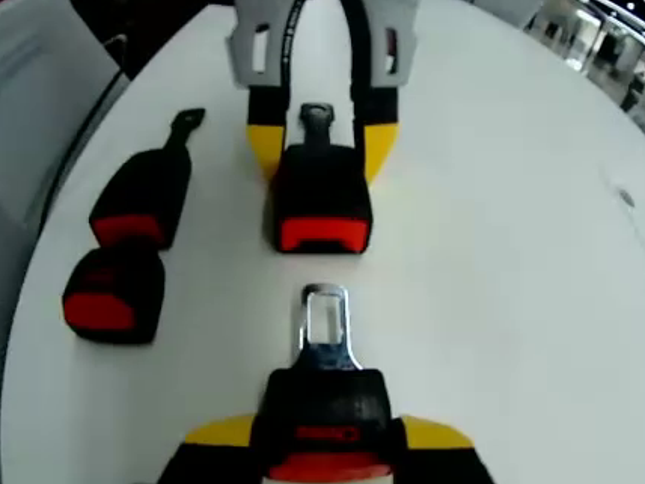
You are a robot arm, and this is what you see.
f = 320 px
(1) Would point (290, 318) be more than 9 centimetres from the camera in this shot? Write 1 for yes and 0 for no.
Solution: 1
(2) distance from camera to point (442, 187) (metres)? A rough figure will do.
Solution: Somewhere near 0.22 metres.
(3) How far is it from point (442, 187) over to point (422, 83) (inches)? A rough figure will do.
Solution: Somewhere around 7 inches.
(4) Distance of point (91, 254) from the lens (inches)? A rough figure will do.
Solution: It's roughly 5 inches from the lens.
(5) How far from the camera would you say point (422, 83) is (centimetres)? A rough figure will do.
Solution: Close to 33 centimetres.
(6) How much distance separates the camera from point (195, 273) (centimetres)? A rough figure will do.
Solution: Its depth is about 16 centimetres.
